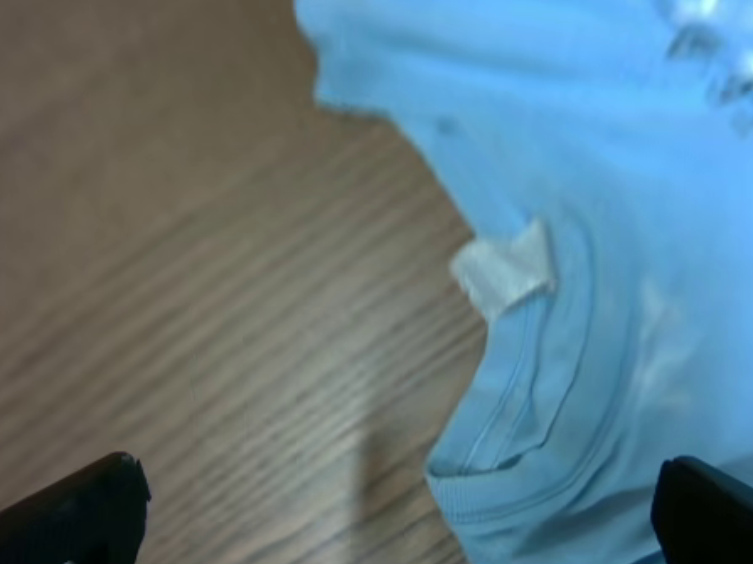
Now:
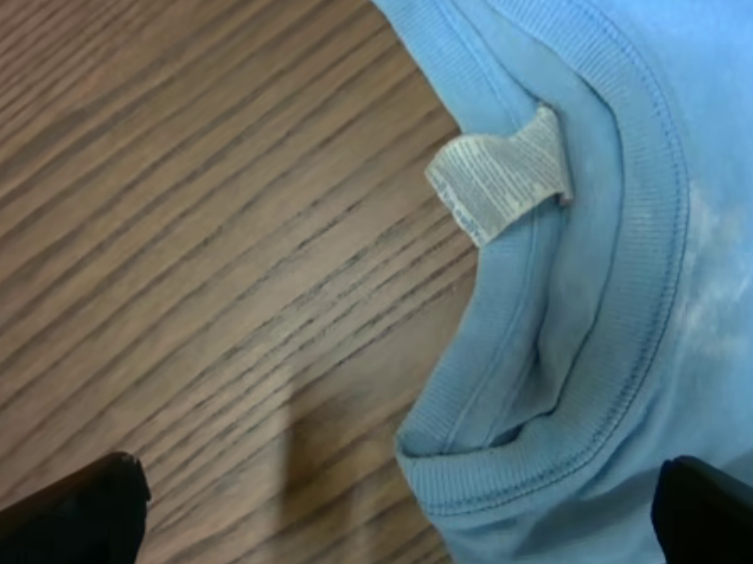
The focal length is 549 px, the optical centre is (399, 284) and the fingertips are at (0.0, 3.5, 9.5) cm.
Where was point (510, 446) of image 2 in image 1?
[511, 470]
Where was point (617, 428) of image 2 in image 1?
[593, 459]
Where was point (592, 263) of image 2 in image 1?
[571, 335]
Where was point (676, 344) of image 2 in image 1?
[636, 395]
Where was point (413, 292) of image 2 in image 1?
[439, 354]
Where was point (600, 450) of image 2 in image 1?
[580, 475]
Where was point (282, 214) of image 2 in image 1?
[342, 294]
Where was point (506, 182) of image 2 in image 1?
[508, 274]
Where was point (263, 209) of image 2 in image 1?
[328, 290]
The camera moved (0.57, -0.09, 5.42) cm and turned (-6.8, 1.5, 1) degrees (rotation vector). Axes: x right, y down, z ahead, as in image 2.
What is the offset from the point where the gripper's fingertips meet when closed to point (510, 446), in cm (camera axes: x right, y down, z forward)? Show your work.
Same point in image 1: (511, 470)
Lens distortion: small
Corrected for the turn = (511, 470) rotated by (6.8, -1.5, -1) degrees = (495, 397)
Disparity in y = 397 - 446 = -49 px
Pixels from centre = 397 - 284 = 113 px
Depth = (focal length * move down - pixels from centre * move ahead) / disparity = (549 * (-0.09) - 113 * 5.42) / (-49) = (-49.41 - 612.46) / (-49) = -661.87 / (-49) = 13.5 cm
Right of the camera = (x - centre x) * depth / focal length = (510 - 399) * 13.5 / 549 = 2.7 cm
Down from the camera = (y - centre y) * depth / focal length = (446 - 284) * 13.5 / 549 = 4.0 cm
From the fingertips = (right, down, depth) - fingertips = (2.7, 4.0, 13.5) - (0.0, 3.5, 9.5) = (2.7, 0.5, 4.0) cm
If I closed now, would that point be between the fingertips? no
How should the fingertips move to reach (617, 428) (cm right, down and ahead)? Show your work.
Same point in image 1: (593, 459)
Lens distortion: small
Corrected for the turn = (593, 459) rotated by (6.8, -1.5, -1) degrees = (574, 385)
Disparity in x = 574 - 617 = -43 px
Pixels from centre = 574 - 399 = 175 px
Depth = (focal length * move right - pixels from centre * move ahead) / disparity = (549 * 0.57 - 175 * 5.42) / (-43) = (312.93 - 948.5) / (-43) = -635.57 / (-43) = 14.8 cm
Right of the camera = (x - centre x) * depth / focal length = (617 - 399) * 14.8 / 549 = 5.9 cm
Down from the camera = (y - centre y) * depth / focal length = (428 - 284) * 14.8 / 549 = 3.9 cm
From the fingertips = (right, down, depth) - fingertips = (5.9, 3.9, 14.8) - (0.0, 3.5, 9.5) = (5.9, 0.4, 5.3) cm
If I closed now, would that point be between the fingertips? no
